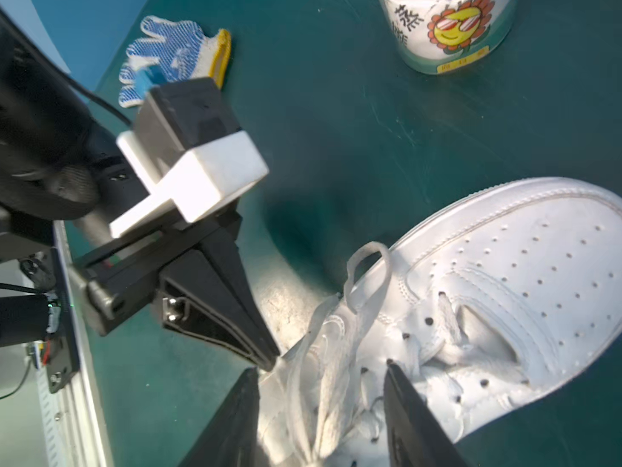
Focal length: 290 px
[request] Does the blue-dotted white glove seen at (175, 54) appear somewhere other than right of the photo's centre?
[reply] Yes.
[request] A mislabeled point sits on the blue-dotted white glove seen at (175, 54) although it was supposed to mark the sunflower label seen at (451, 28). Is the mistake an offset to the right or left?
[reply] Left.
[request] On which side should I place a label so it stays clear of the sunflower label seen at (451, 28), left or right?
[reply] Left.
